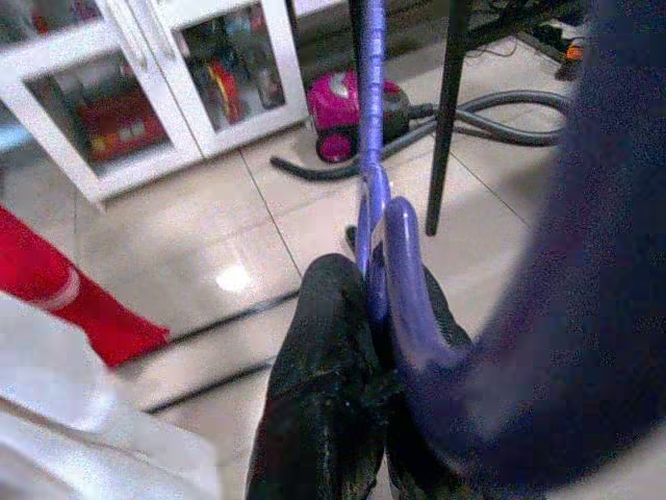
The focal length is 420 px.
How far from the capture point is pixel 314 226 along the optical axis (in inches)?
41.64

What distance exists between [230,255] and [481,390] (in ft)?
3.37

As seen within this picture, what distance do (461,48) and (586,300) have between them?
0.69 metres

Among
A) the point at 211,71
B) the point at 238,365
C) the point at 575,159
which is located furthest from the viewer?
the point at 211,71

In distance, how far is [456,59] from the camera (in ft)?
2.17

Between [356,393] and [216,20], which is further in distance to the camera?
[216,20]

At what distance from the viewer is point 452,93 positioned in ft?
2.33

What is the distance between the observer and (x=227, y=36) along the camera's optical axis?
3.560 ft

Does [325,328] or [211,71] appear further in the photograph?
[211,71]

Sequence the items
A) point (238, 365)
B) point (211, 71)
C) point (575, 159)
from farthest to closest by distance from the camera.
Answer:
point (211, 71), point (238, 365), point (575, 159)

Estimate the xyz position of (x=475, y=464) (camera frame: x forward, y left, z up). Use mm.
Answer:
(65, -22, -34)

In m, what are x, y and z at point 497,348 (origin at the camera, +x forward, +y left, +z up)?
(0.062, -0.024, -0.015)

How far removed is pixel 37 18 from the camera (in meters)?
0.94

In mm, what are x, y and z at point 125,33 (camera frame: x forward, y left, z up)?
(948, 466, 470)

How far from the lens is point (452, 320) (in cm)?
7.0

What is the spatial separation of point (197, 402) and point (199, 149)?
2.332 feet

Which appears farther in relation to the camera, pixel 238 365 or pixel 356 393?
pixel 238 365

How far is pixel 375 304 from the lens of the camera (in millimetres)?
76

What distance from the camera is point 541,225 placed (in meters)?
0.06

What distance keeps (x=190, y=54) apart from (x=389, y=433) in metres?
1.20

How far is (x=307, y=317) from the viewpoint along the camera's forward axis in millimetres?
70

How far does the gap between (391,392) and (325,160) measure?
1173mm

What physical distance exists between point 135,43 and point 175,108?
0.590ft
